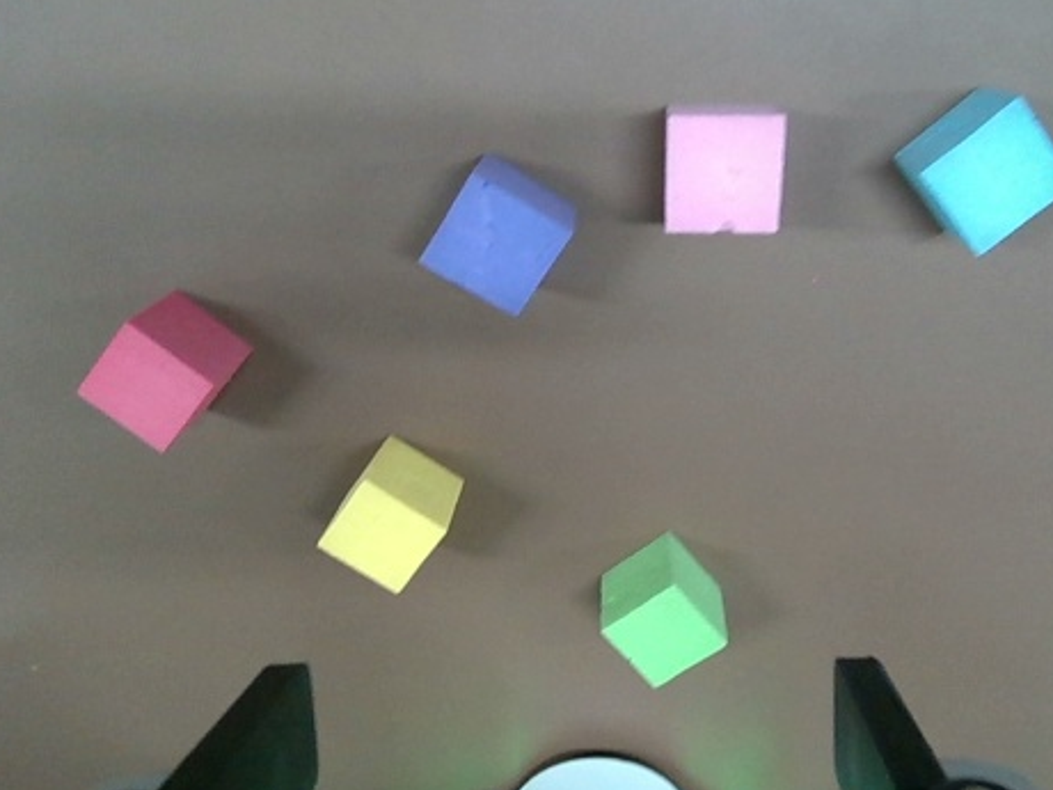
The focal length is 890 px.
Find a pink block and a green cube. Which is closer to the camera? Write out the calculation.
Pink block: pixel (168, 362), depth: about 49.8 cm
Green cube: pixel (662, 614), depth: about 56.1 cm
Compare the depths: 49.8 < 56.1
Closer to the camera: pink block
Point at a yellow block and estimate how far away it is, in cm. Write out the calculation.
Pixel: (392, 518)
Edge pixels: (359, 573), (429, 461)
Span in the image = sqrt((429 - 359)^2 + (573 - 461)^2) = 132 px
Physical span: about 8.1 cm
Depth = focal length * physical span / span in the image = 890 * 8.1 / 132 = 54.6 cm
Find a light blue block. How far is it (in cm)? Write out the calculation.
Pixel: (987, 168)
Edge pixels: (948, 116), (1027, 220)
Span in the image = sqrt((1027 - 948)^2 + (220 - 116)^2) = 131 px
Physical span: about 7.1 cm
Depth = focal length * physical span / span in the image = 890 * 7.1 / 131 = 48.2 cm
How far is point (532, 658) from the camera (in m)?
0.649
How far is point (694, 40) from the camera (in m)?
0.491
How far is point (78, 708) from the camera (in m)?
0.674
